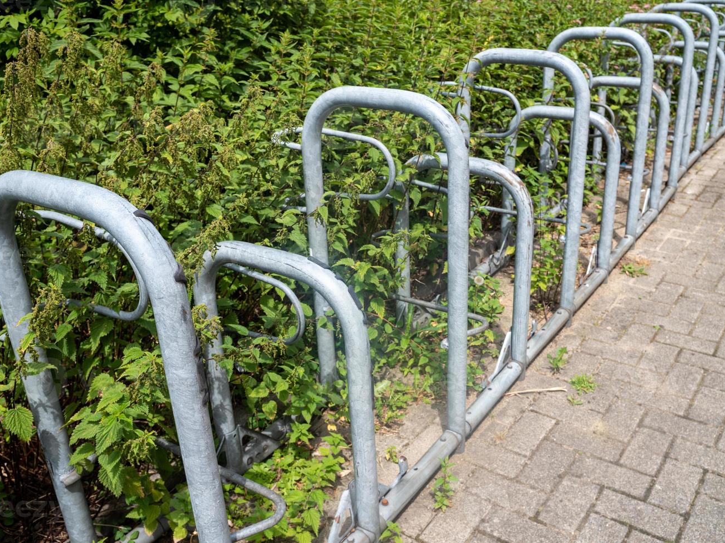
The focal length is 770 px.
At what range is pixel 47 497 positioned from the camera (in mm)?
2818

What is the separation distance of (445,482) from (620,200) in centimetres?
377

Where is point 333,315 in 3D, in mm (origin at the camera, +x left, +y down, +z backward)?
(119, 179, -3110)

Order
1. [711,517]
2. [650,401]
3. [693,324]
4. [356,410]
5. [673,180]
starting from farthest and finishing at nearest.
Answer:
[673,180] > [693,324] > [650,401] > [711,517] > [356,410]

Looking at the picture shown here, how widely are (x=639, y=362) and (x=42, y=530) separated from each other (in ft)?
9.25

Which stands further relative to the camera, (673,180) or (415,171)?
(673,180)

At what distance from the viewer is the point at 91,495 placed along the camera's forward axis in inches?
111

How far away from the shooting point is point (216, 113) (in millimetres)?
3724

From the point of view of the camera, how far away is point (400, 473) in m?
2.94

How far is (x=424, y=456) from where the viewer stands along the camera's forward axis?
3.10 meters

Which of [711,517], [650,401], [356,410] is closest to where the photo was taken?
[356,410]

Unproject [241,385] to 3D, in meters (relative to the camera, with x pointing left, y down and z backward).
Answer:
(0.50, 0.47, -3.15)

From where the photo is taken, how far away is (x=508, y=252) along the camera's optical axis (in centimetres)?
485

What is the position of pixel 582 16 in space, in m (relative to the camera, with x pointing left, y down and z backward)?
(-1.79, -2.07, -6.18)

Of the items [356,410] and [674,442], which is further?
[674,442]

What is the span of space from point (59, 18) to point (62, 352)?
80.6 inches

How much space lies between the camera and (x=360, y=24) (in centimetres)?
454

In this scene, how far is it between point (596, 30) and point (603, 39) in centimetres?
18

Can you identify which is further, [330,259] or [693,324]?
[693,324]

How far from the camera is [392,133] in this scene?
3.36 m

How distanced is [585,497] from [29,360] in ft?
6.81

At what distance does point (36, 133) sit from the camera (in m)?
2.81

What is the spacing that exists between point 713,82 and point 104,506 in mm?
7986
